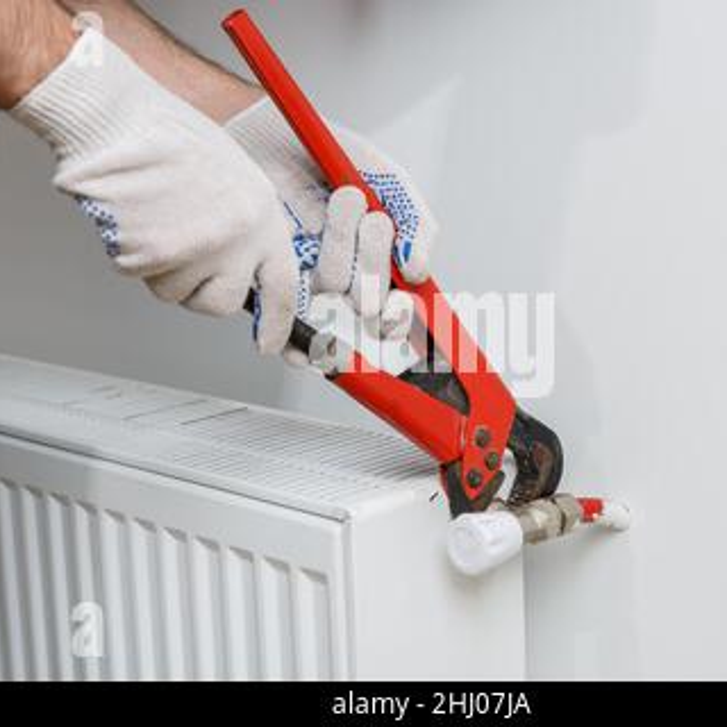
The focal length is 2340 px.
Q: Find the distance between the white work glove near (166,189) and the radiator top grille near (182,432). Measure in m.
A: 0.27
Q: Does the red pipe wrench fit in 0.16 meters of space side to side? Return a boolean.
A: True
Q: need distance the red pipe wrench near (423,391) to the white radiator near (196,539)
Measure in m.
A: 0.17
